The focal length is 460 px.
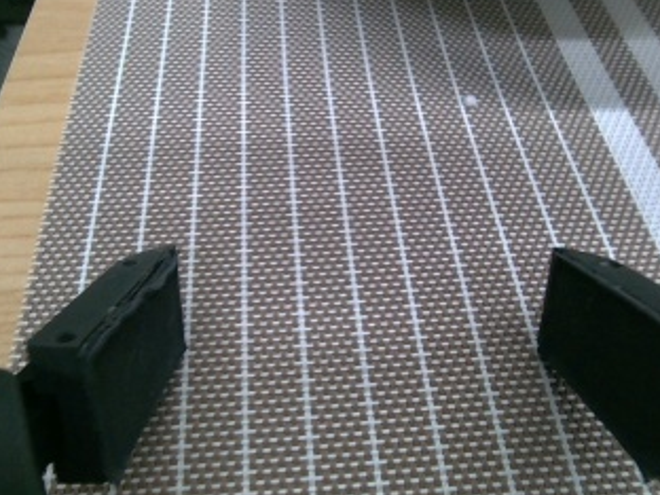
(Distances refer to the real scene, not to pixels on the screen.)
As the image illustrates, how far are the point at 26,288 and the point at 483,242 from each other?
110 millimetres

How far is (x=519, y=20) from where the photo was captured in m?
0.15

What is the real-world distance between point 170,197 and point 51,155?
3.8 centimetres

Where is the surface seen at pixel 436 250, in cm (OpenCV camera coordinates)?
(2.6, 0.1, 11.2)

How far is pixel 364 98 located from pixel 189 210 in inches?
2.39

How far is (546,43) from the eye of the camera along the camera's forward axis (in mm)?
149

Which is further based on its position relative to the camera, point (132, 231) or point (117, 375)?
point (132, 231)

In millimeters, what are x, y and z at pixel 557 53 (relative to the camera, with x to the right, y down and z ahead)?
(72, -62, 146)

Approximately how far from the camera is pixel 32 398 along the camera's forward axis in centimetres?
5.9

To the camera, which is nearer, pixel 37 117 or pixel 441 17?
pixel 37 117

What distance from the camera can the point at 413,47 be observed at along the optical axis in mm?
146

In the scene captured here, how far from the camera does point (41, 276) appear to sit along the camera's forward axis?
4.22 inches

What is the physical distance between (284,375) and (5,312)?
66 mm

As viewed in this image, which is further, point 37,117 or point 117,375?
point 37,117

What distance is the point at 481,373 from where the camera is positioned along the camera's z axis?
9.8cm

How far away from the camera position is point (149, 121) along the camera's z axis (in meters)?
0.13

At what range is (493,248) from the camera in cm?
11.3

